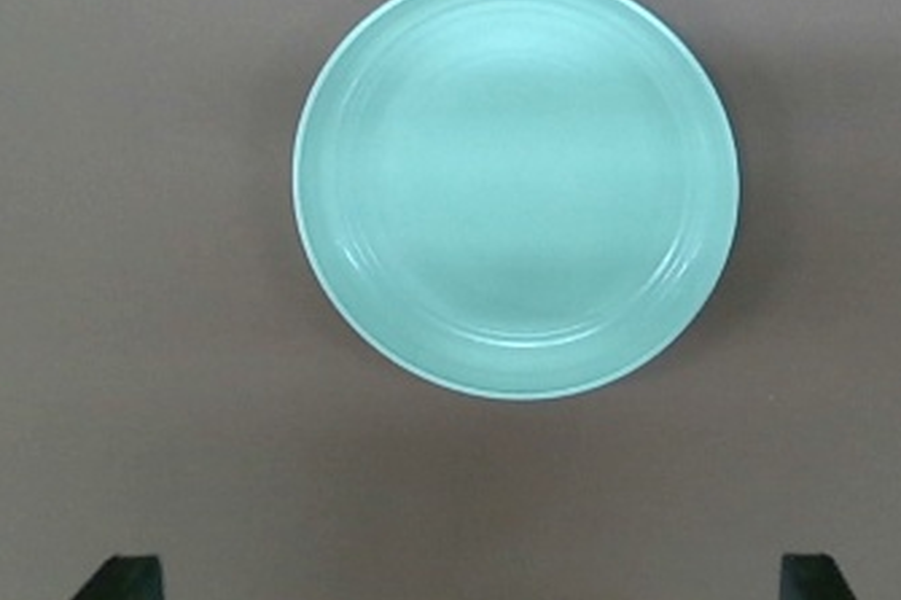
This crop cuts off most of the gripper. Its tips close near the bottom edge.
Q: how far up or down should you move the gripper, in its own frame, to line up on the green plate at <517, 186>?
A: 1.3 in up.
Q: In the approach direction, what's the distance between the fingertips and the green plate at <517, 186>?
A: 12.7 in.
